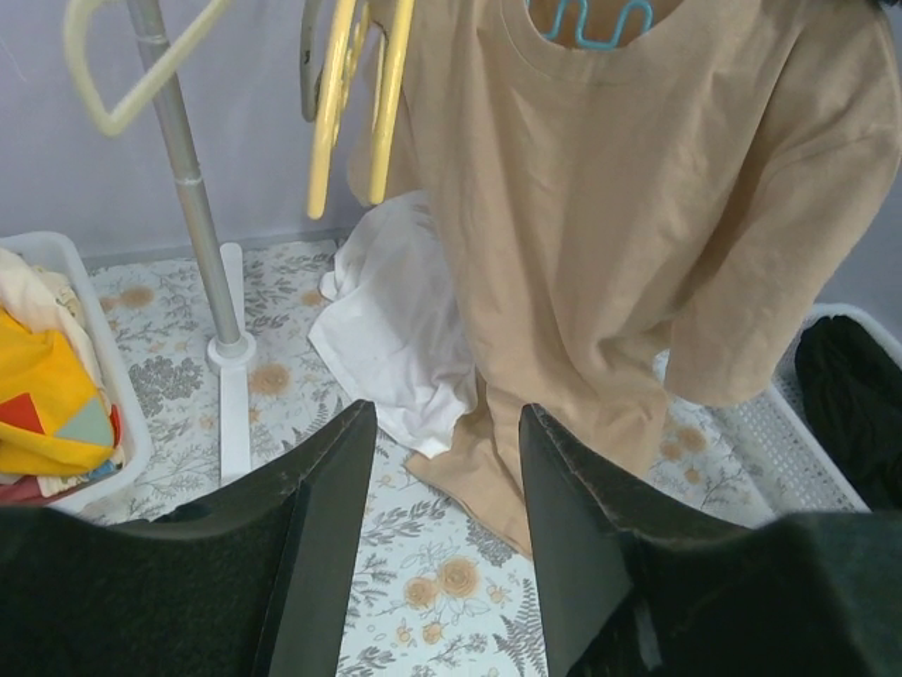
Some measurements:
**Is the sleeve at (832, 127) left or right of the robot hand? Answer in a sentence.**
Aligning the TCP with the sleeve at (832, 127) requires a shift to the right.

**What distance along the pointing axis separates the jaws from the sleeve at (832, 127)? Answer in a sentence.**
The forward distance from the fingertips along the tool axis to the sleeve at (832, 127) is 21.7cm.

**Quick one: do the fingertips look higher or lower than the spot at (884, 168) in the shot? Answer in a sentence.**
In the shot, the fingertips appear lower than the spot at (884, 168).

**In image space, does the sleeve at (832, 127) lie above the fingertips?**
Yes.

